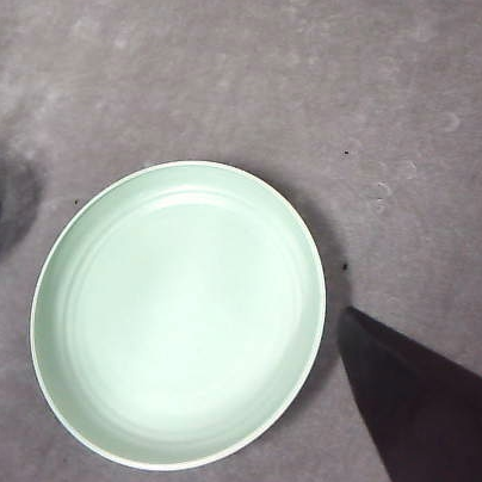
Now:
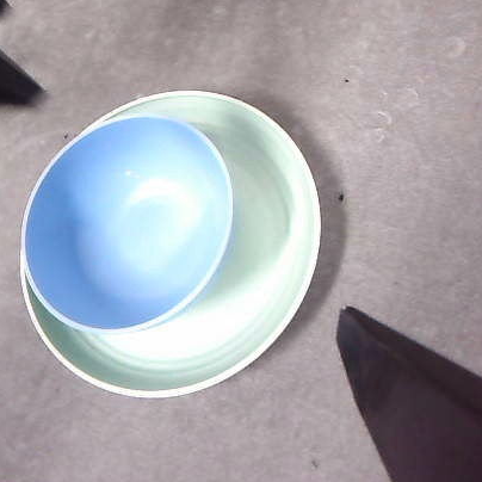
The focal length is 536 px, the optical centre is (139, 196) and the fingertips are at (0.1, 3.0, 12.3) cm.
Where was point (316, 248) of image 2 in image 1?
[322, 317]
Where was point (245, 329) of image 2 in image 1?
[255, 398]
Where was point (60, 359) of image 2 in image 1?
[68, 429]
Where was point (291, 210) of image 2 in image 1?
[297, 278]
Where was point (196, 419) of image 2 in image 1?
out of view
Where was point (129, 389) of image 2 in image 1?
[137, 461]
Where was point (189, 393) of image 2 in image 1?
[198, 466]
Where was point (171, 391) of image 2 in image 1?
[179, 464]
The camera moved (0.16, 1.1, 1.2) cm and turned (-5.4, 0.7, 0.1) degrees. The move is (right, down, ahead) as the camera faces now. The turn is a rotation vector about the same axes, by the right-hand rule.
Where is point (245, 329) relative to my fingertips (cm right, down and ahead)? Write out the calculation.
Same point in image 1: (255, 398)
Lens distortion: small
With the camera's turn undone = (255, 398) rotated by (5.4, -0.7, -0.1) degrees = (245, 342)
Disparity in y = 342 - 329 = 13 px
Pixels from centre = 342 - 196 = 146 px
Depth = (focal length * move down - pixels from centre * move ahead) / disparity = (536 * 1.1 - 146 * 1.2) / 13 = (589.6 - 175.2) / 13 = 414.4 / 13 = 31.9 cm
Right of the camera = (x - centre x) * depth / focal length = (245 - 139) * 31.9 / 536 = 6.3 cm
Down from the camera = (y - centre y) * depth / focal length = (329 - 196) * 31.9 / 536 = 7.9 cm
Offset = (right, down, depth) - fingertips = (6.3, 7.9, 31.9) - (0.1, 3.0, 12.3) = (6.2, 4.9, 19.6) cm
Between the fingers? no
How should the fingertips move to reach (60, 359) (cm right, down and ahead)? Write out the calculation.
Same point in image 1: (68, 429)
Lens distortion: small, but the parallax is too slight for a reliable depth
Depth ≈ 33.2 cm
Right of the camera = (x - centre x) * depth / focal length = (60 - 139) * 33.2 / 536 = -4.9 cm
Down from the camera = (y - centre y) * depth / focal length = (359 - 196) * 33.2 / 536 = 10.1 cm
Offset = (right, down, depth) - fingertips = (-4.9, 10.1, 33.2) - (0.1, 3.0, 12.3) = (-5.0, 7.1, 20.9) cm
Between the fingers? no
